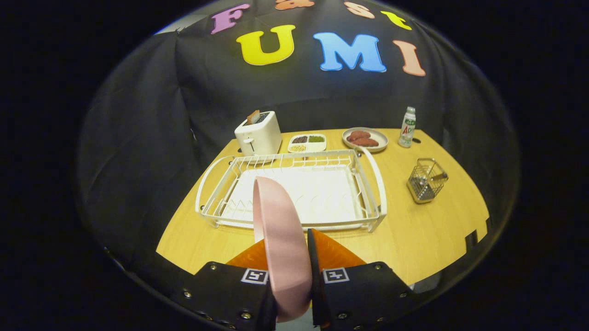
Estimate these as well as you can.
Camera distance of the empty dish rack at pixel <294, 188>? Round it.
Around 44cm.
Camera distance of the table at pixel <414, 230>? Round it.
Looks like 24cm.
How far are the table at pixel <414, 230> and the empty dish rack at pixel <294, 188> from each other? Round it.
Roughly 35cm.
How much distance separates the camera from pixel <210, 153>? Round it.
97cm.
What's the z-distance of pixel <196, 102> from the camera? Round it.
It's about 71cm away.
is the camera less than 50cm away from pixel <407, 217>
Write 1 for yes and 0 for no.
1
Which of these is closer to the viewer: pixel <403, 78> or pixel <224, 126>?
Pixel <403, 78>, by the look of it.
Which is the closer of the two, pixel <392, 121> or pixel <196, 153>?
pixel <392, 121>
